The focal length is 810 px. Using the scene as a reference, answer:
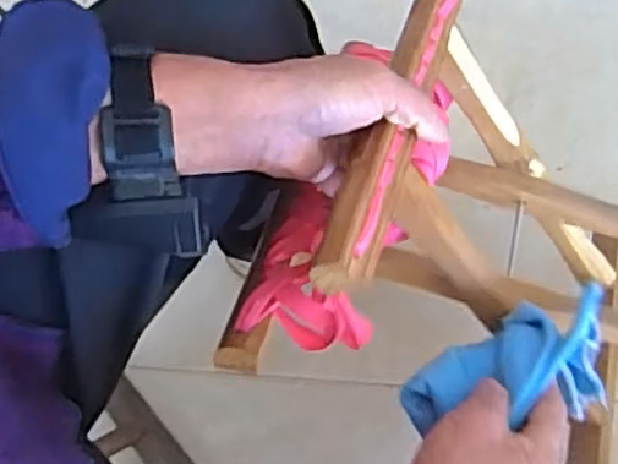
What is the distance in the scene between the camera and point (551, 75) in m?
0.972

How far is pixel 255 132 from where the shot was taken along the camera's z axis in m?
0.455

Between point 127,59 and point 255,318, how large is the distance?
18.9 cm

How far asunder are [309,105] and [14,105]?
5.71 inches

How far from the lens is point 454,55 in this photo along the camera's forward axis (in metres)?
0.574

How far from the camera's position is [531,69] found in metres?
0.980

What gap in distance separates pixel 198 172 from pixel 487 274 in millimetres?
205

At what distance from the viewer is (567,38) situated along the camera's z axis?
979mm

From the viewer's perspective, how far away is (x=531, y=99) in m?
0.972

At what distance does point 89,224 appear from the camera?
18.21 inches

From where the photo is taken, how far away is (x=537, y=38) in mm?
986

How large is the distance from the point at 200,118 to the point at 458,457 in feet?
0.769

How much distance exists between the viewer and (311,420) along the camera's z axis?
919 millimetres

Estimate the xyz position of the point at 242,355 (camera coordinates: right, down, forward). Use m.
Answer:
(-0.040, 0.079, 0.541)

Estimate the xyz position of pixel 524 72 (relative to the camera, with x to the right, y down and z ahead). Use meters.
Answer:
(0.272, -0.201, 0.981)

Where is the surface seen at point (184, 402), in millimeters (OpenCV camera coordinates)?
(-133, 189, 947)
